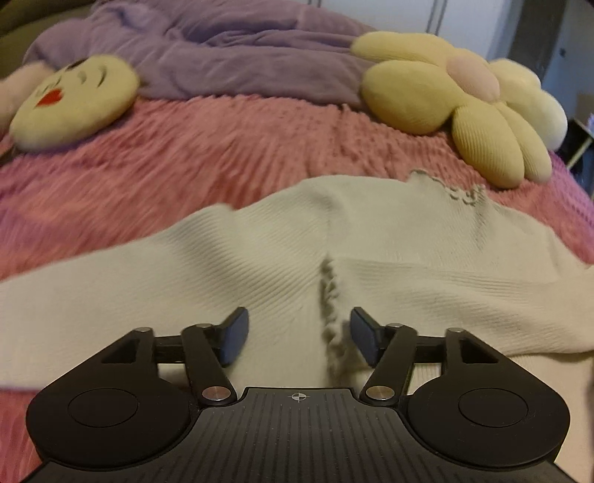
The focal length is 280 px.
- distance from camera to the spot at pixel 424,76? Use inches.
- 14.8 inches
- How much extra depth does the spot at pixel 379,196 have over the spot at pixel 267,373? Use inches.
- 4.3 inches
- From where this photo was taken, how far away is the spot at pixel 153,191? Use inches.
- 9.1 inches
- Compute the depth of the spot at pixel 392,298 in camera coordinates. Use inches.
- 6.8 inches
